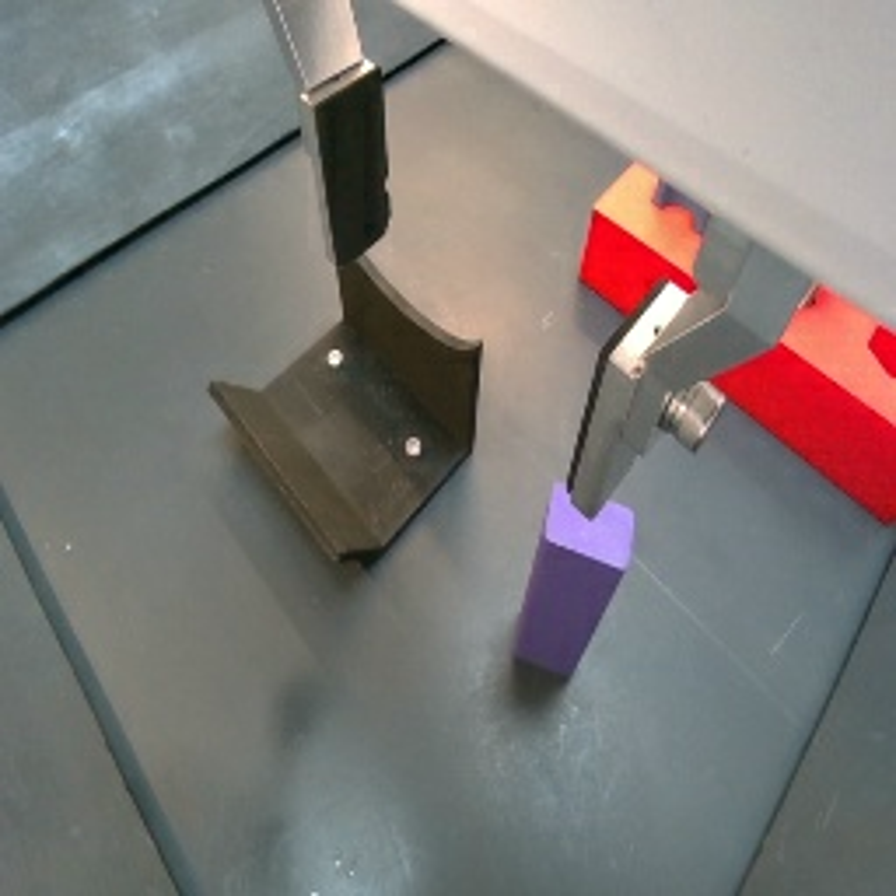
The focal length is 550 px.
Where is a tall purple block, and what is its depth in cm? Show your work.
Position in the image: (579, 561)
Endpoints: (534, 571), (611, 593)
Size in pixels = √((611 - 534)² + (593 - 571)²) = 80 px
Real size ≈ 3.1 cm
Distance = focal length · real size / size in pixels = 550 · 3.1 / 80 = 21.3 cm
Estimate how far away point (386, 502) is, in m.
0.320
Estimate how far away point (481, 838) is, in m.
0.252
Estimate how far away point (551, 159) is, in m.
0.477
